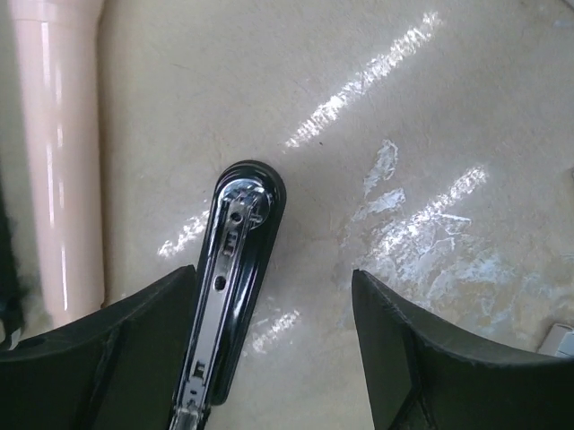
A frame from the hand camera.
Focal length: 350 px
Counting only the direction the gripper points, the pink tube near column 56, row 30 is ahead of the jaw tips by 3.7 inches.
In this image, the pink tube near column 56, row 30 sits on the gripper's left.
